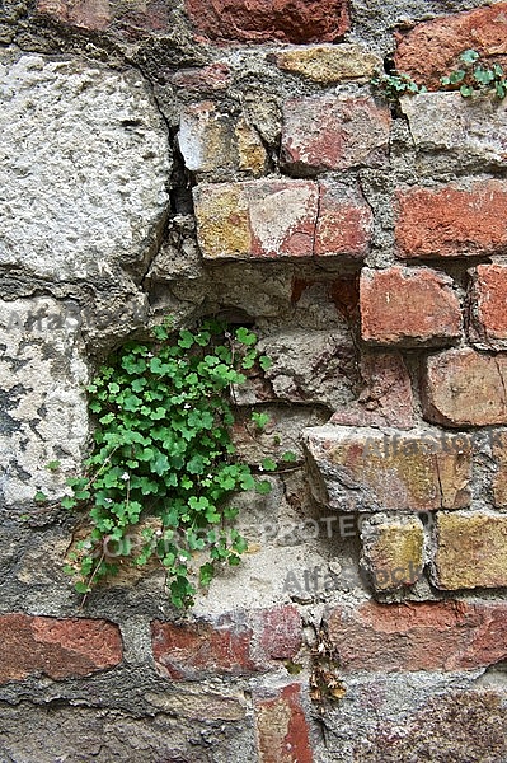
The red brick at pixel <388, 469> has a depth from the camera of 144 cm.
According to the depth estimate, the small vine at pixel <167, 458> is 146 cm from the camera.
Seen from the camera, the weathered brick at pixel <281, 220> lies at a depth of 142 cm.
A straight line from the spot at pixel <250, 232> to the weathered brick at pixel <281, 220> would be 5 cm long.
